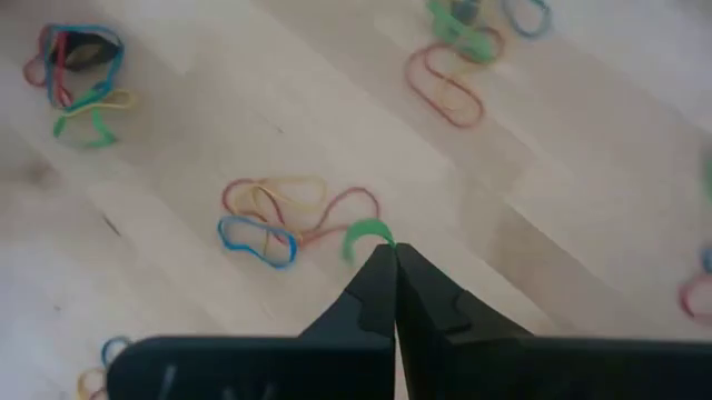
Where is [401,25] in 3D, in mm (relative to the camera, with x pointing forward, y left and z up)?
(302, -39, 144)

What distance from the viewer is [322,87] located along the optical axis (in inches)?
12.06

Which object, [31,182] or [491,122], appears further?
[31,182]

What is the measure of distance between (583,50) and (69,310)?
1.616 ft

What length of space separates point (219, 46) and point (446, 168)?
0.734ft

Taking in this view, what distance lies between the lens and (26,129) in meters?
0.331

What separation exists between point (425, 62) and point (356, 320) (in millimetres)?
278

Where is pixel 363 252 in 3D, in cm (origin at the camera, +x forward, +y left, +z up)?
(29.8, -0.7, -4.6)

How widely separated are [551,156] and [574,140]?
0.072ft

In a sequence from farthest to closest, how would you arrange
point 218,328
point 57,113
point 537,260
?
point 57,113 → point 218,328 → point 537,260

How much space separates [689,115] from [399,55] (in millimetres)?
229

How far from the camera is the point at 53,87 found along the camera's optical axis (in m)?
0.328

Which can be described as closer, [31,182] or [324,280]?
[324,280]

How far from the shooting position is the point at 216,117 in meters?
0.314

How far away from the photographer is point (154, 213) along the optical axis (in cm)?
31.6

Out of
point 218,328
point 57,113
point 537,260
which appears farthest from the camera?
point 57,113

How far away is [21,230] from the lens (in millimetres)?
328

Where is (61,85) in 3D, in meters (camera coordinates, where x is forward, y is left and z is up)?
(0.328, 0.269, 0.102)

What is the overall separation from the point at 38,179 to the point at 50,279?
92 millimetres

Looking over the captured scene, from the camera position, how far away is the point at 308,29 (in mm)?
309

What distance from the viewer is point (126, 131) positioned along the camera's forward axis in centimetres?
32.1

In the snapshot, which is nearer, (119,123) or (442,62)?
(442,62)

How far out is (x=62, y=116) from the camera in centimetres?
32.7
